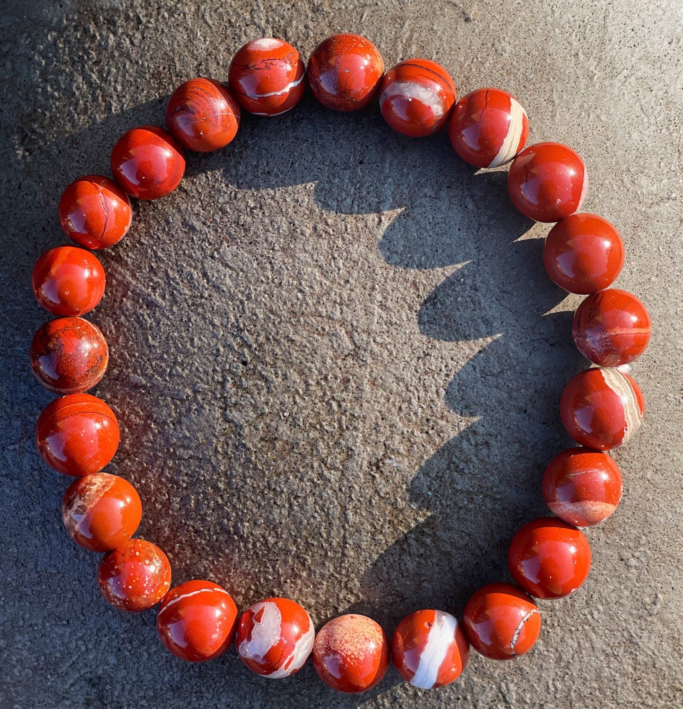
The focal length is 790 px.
what depth is the red jasper bead at column 549, row 558 at
Answer in a sentence.

It's roughly 8.0 centimeters from the lens.

Let me know the depth of the glossy red bead at column 601, row 408. Answer in a sentence.

It's about 8.0 centimeters away.

Find the distance between the beaded bracelet and the camera. Answer in a sentence.

I'd say 8.1 centimeters.

Tell me the distance from the viewpoint to the point at column 320, row 394. Tell me briefly.

Close to 8.6 centimeters.

